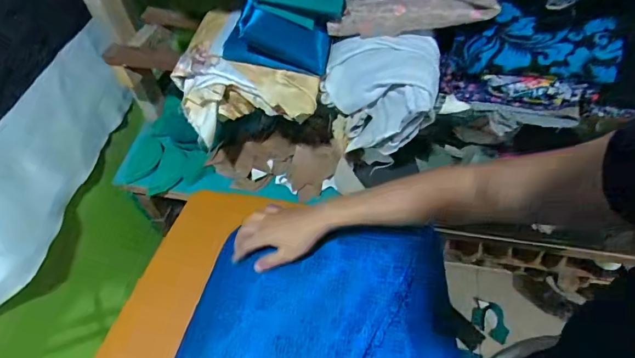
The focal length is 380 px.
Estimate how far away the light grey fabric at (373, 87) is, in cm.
63.4
